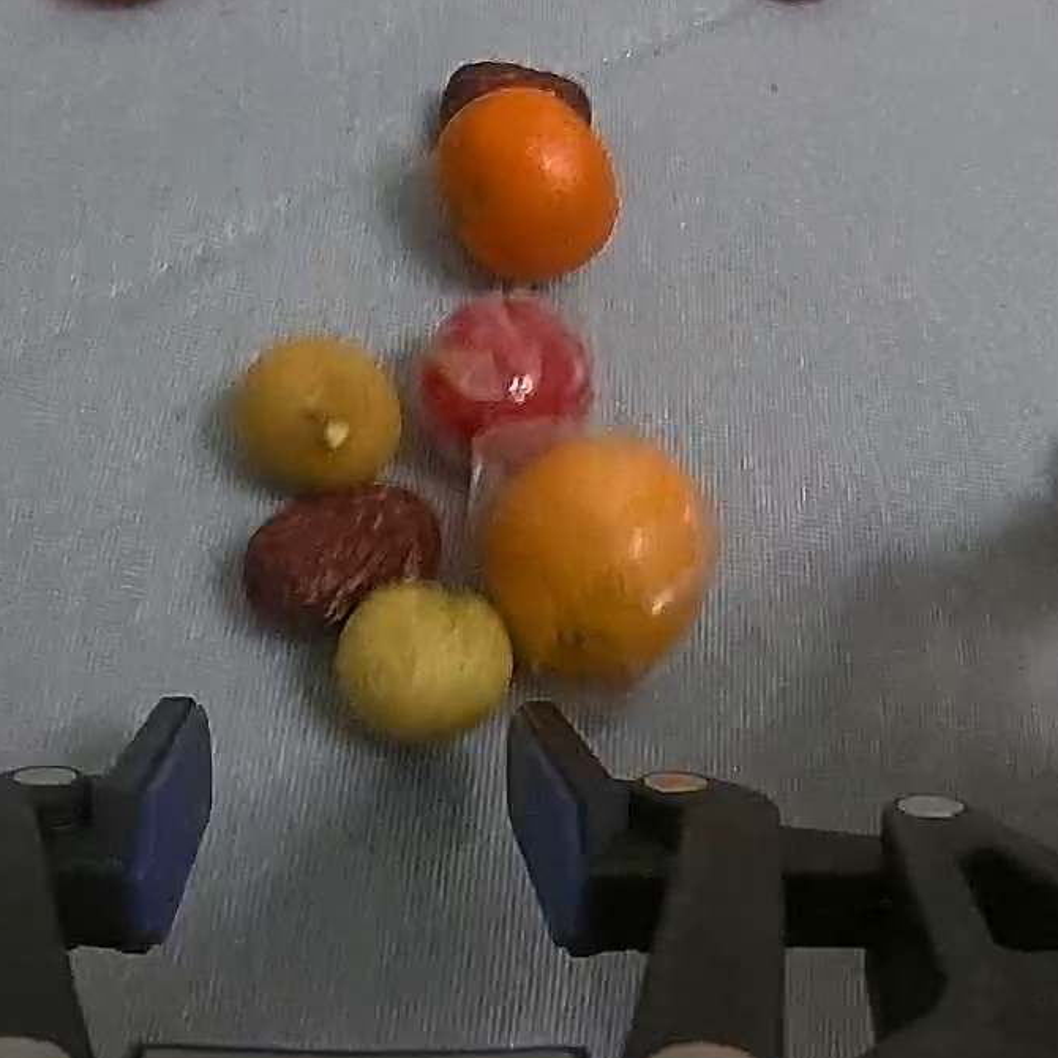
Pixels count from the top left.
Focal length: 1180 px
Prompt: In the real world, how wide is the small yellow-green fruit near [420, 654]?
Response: 28 mm

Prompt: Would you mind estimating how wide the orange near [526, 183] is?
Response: 33 mm

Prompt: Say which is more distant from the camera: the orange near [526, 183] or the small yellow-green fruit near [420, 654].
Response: The orange

